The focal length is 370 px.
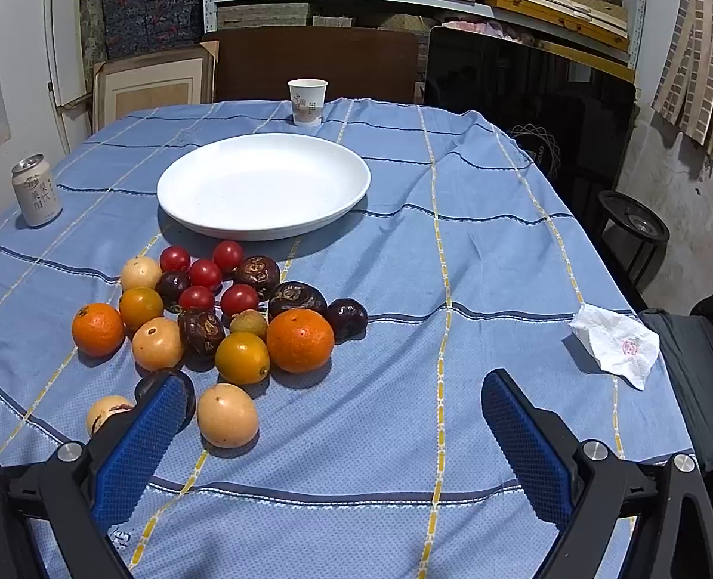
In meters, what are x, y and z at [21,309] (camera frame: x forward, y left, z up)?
(0.264, 0.347, -0.027)

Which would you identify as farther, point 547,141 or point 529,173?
point 547,141

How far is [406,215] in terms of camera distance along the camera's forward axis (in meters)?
0.412

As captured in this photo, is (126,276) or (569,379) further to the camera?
(126,276)

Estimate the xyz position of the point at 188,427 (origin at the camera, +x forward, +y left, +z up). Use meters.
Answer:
(0.217, 0.111, -0.094)

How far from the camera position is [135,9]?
1.103m

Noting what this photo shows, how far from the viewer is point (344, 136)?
24.29 inches

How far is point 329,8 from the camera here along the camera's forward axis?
119.5 cm

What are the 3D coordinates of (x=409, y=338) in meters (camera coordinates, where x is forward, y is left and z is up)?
(0.290, -0.042, -0.039)

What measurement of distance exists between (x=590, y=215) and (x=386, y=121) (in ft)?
4.548

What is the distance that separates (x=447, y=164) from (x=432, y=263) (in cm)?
23.0

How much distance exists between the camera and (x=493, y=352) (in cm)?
28.5

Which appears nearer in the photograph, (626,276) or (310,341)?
(310,341)

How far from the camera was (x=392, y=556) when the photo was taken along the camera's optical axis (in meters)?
0.165

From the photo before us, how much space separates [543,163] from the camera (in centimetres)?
138.8

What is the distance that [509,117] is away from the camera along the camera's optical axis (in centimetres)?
129.1

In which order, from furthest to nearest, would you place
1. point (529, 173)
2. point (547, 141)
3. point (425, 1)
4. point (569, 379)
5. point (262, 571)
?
point (547, 141)
point (425, 1)
point (529, 173)
point (569, 379)
point (262, 571)

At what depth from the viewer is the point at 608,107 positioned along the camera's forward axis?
119.8 centimetres

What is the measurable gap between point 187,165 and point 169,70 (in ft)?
4.009

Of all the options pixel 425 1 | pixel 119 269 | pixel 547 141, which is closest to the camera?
pixel 119 269

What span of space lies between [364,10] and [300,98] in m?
1.016

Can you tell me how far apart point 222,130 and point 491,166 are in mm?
489

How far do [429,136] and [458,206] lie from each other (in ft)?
0.878
